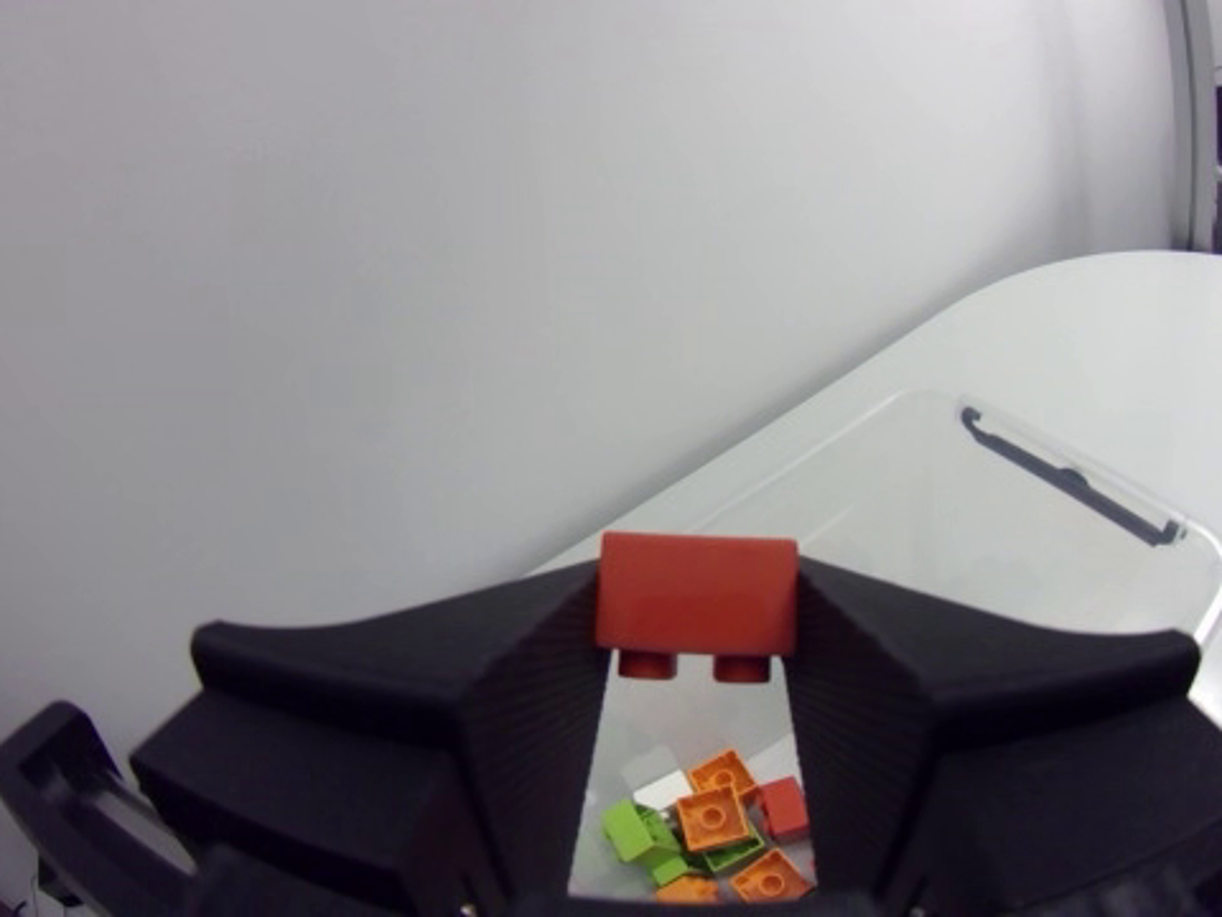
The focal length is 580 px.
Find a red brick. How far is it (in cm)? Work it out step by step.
Position in the image: (698, 592)
Opposite edges: (694, 652), (699, 535)
Apparent size = √((699 - 694)² + (652 - 535)²) = 117 px
True size ≈ 1.9 cm
Depth = focal length × true size / apparent size = 580 × 1.9 / 117 = 9.4 cm
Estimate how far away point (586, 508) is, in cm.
52.5
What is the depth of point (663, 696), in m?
0.262
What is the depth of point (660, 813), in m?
0.263
